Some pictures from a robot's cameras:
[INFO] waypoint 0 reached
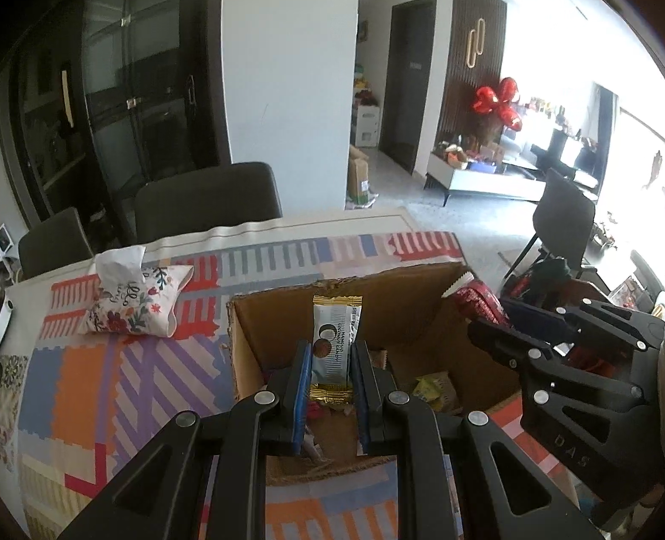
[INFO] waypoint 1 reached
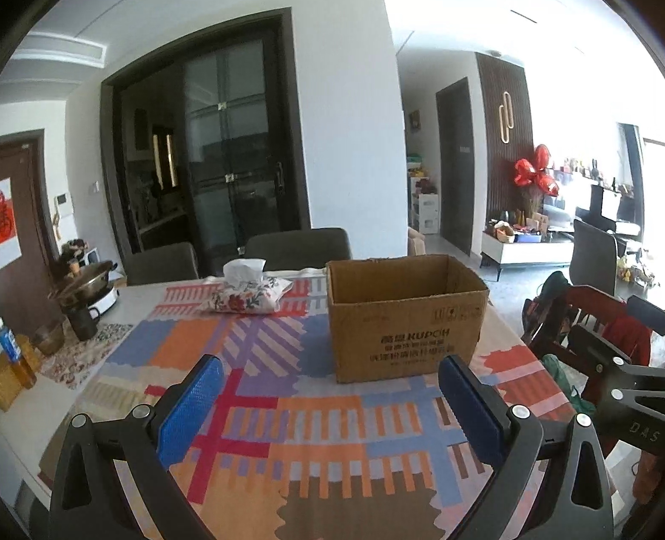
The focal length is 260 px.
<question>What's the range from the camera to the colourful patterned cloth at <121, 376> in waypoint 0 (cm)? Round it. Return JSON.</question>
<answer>{"estimate_cm": 27}</answer>
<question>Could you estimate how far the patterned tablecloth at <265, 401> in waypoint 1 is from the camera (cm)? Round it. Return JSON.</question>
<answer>{"estimate_cm": 35}</answer>
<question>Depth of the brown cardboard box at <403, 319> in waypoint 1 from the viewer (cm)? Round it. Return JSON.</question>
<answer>{"estimate_cm": 33}</answer>
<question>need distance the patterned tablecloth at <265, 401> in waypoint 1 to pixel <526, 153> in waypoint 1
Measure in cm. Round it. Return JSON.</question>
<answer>{"estimate_cm": 300}</answer>
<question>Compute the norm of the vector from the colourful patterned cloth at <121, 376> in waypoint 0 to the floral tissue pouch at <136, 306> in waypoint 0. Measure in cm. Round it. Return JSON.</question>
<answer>{"estimate_cm": 11}</answer>
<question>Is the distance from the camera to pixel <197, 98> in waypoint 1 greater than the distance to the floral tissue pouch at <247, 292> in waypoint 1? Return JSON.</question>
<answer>{"estimate": true}</answer>
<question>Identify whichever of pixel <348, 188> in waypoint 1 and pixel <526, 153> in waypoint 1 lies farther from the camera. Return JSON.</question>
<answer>{"estimate": "pixel <526, 153> in waypoint 1"}</answer>
